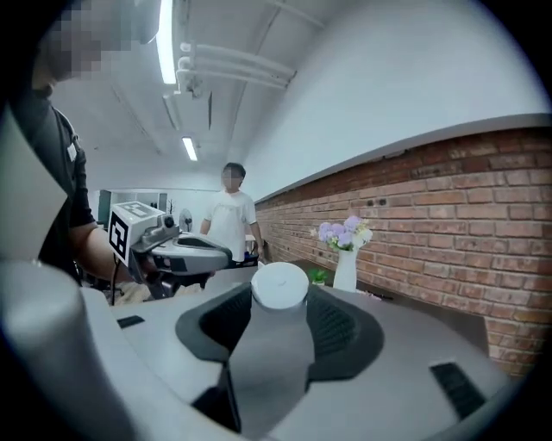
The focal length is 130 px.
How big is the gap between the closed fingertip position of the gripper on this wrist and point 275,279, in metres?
0.01

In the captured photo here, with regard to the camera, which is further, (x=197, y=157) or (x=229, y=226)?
(x=197, y=157)

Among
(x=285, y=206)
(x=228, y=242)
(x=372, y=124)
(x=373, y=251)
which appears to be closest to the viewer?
(x=372, y=124)

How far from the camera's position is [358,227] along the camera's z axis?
41.2 cm

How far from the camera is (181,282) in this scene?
0.16m

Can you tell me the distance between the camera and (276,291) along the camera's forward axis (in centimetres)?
9.5

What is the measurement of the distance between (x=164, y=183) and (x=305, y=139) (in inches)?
191.54

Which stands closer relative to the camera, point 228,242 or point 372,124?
point 372,124

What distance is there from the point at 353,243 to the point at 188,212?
4621 millimetres

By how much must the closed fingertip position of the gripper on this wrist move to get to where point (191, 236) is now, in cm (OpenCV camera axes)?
(-14.1, -2.9, 9.0)

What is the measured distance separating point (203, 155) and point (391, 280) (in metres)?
4.83

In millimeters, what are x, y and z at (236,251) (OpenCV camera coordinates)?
(-388, 265, 1146)

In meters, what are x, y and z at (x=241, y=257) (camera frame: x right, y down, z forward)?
(-0.347, 0.334, 1.168)

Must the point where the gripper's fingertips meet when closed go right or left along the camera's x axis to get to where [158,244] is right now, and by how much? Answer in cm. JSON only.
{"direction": "left", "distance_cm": 15.9}

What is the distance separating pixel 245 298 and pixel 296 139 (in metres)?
1.24

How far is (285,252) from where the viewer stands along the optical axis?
4.898ft

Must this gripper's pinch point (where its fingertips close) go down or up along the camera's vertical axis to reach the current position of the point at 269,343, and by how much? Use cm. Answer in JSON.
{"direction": "down", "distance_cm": 28.7}

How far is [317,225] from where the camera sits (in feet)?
3.30

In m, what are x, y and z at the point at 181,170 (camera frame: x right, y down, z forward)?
(-3.308, -1.744, 3.649)

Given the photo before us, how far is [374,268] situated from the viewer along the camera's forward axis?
58.0 centimetres

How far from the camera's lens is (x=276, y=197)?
5.632 feet

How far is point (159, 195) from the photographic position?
3438 millimetres

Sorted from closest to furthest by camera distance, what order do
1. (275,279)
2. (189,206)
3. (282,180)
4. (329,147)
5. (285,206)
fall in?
(275,279)
(329,147)
(282,180)
(285,206)
(189,206)

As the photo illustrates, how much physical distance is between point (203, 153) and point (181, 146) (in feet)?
2.32

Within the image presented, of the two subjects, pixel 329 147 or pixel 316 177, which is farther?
pixel 316 177

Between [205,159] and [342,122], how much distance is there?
4.51m

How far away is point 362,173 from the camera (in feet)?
2.13
